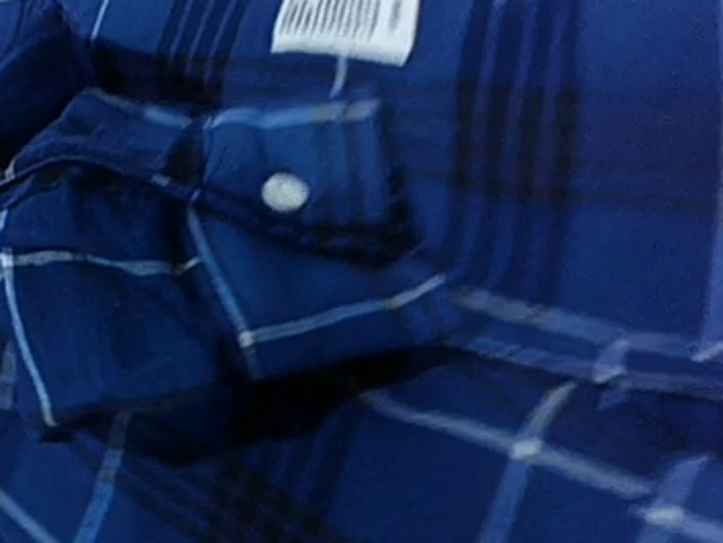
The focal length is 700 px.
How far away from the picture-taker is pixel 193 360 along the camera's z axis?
0.152 meters

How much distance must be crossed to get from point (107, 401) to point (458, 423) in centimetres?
8.7

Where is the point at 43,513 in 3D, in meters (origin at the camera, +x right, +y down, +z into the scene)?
(-0.114, 0.088, 0.223)

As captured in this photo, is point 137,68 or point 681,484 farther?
point 137,68

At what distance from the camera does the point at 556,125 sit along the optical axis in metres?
0.189

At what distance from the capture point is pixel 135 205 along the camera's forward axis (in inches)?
6.47

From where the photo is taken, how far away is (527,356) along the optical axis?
175 mm

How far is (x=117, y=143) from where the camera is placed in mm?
176

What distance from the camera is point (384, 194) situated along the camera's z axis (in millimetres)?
197

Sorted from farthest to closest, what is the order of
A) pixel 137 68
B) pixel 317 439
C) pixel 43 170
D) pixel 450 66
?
pixel 137 68 → pixel 450 66 → pixel 317 439 → pixel 43 170

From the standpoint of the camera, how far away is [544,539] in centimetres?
15.7

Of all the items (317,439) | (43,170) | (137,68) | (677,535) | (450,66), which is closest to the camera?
(677,535)

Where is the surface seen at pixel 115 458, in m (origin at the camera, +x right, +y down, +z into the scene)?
(-0.081, 0.062, 0.215)

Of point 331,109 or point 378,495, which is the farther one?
point 331,109

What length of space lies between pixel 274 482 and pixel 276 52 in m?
0.140

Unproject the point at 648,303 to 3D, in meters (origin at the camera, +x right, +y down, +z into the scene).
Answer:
(0.072, 0.007, 0.166)

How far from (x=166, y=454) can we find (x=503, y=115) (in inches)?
5.66

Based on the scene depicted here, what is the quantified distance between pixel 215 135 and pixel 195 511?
114 millimetres

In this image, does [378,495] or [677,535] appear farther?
[378,495]

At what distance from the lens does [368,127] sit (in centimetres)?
21.0

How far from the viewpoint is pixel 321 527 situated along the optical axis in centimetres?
17.9

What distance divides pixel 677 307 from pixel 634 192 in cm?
3.3

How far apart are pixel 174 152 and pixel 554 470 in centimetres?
12.8
